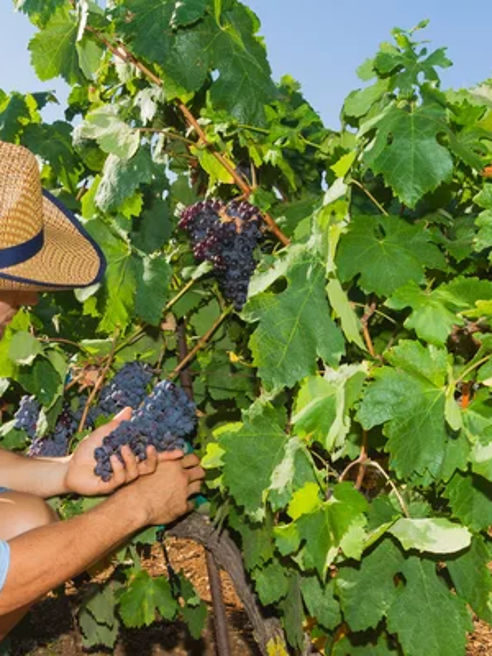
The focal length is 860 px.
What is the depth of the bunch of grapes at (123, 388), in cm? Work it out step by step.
Edges: (148, 364), (104, 413)
True size ~ 19.2 cm
Apparent size = sqrt((148 - 104)**2 + (413 - 364)**2) = 66 px
Depth = focal length * true size / apparent size = 860 * 19.2 / 66 = 250.2 cm
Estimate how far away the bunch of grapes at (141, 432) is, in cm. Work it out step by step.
Edges: (186, 393), (102, 480)
True size ~ 31.4 cm
Apparent size = sqrt((186 - 102)**2 + (480 - 393)**2) = 121 px
Depth = focal length * true size / apparent size = 860 * 31.4 / 121 = 223.2 cm
